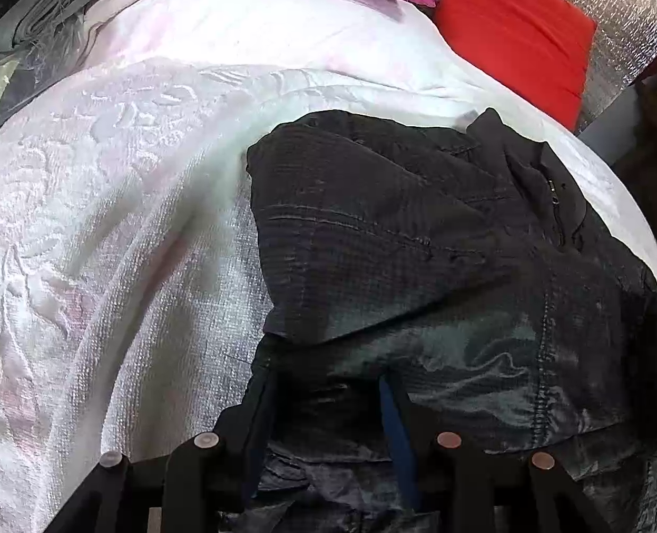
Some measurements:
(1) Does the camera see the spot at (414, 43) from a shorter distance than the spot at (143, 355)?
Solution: No.
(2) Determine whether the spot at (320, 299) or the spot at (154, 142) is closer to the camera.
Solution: The spot at (320, 299).
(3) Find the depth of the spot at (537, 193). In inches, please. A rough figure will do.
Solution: Approximately 11 in.
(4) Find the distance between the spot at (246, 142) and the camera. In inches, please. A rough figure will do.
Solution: Approximately 10 in.
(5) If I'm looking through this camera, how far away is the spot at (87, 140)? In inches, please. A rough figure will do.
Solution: Approximately 9 in.
